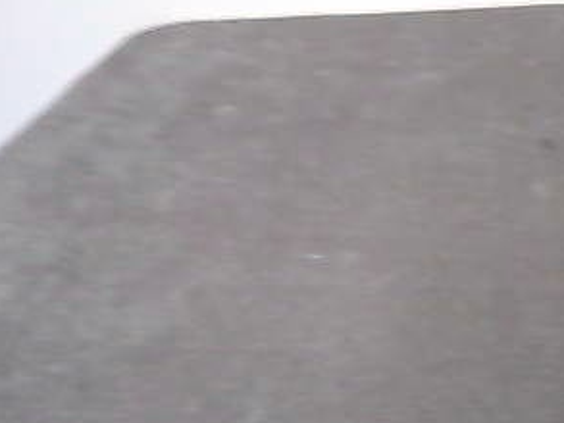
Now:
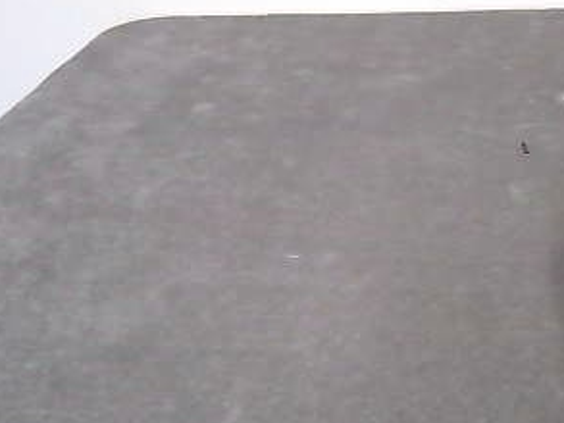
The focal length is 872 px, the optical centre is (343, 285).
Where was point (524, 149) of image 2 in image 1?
[547, 145]
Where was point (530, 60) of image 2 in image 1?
[552, 56]
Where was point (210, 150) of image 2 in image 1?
[232, 153]
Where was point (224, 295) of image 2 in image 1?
[245, 295]
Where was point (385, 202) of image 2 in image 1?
[406, 201]
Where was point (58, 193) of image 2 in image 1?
[82, 197]
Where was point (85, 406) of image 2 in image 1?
[109, 407]
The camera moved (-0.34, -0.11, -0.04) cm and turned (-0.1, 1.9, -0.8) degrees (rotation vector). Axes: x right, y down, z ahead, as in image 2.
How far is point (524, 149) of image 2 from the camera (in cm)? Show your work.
Same point in image 1: (547, 145)
Lens distortion: small
Corrected for the turn = (547, 145) rotated by (0.1, -1.9, 0.8) degrees = (519, 147)
Shift in x = 519 − 524 = -5 px, too small to triangulate
Depth ≈ 50.5 cm
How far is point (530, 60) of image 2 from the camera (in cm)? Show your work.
Same point in image 1: (552, 56)
Lens distortion: small
Corrected for the turn = (552, 56) rotated by (0.1, -1.9, 0.8) degrees = (525, 59)
Shift in x = 525 − 530 = -5 px, too small to triangulate
Depth ≈ 63.3 cm
